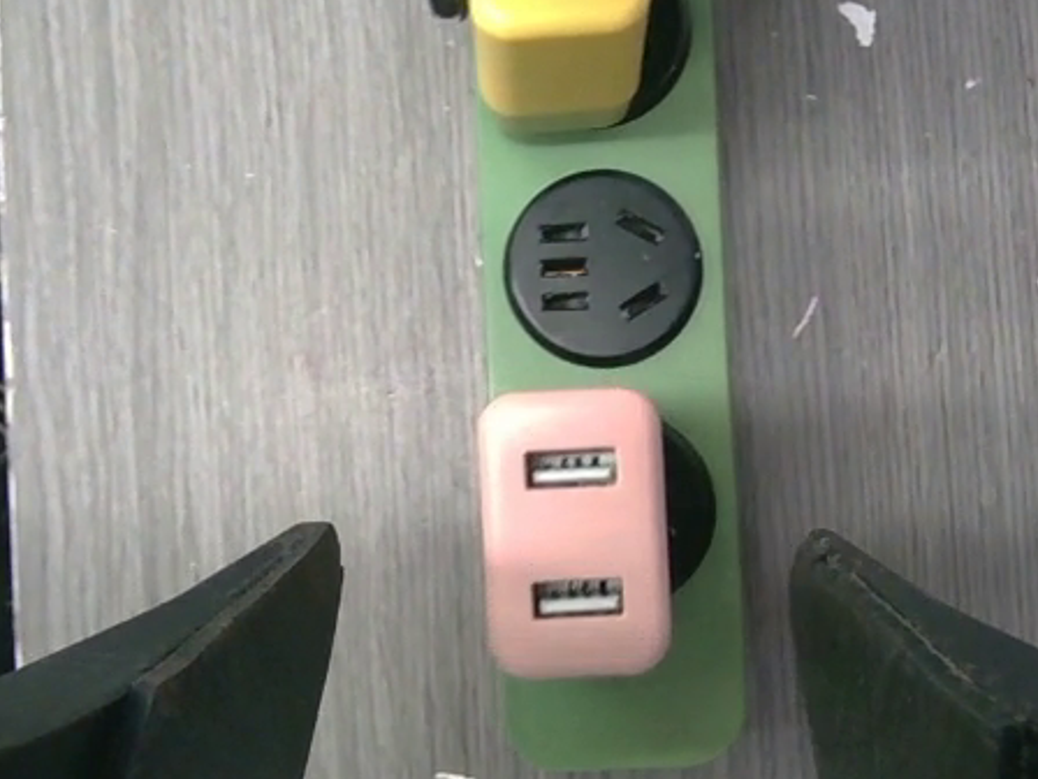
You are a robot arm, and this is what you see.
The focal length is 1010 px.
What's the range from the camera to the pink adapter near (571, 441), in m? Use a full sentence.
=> The distance between the lens and the pink adapter near (571, 441) is 0.137 m.
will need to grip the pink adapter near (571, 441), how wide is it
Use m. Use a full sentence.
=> The width of the pink adapter near (571, 441) is 0.025 m.
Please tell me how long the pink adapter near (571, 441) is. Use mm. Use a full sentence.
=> End to end, the pink adapter near (571, 441) spans about 39 mm.
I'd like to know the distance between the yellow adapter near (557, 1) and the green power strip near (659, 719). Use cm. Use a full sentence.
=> Taking depth into account, the yellow adapter near (557, 1) and the green power strip near (659, 719) are 12.3 cm apart.
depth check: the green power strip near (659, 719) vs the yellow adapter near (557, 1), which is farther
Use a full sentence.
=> Between the yellow adapter near (557, 1) and the green power strip near (659, 719), the one that lies farther from the camera is the green power strip.
